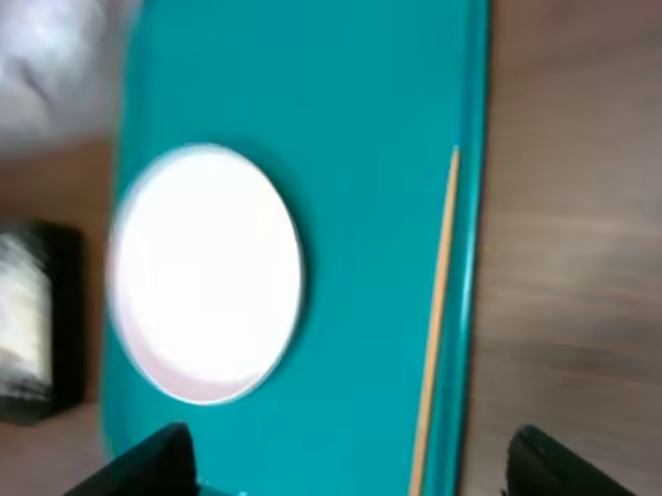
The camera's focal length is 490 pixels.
| the white plate seen at [206, 274] offset from gripper (L/R) (cm) | left: 11 |
| required lateral move for the chopstick seen at [433, 348] | right |
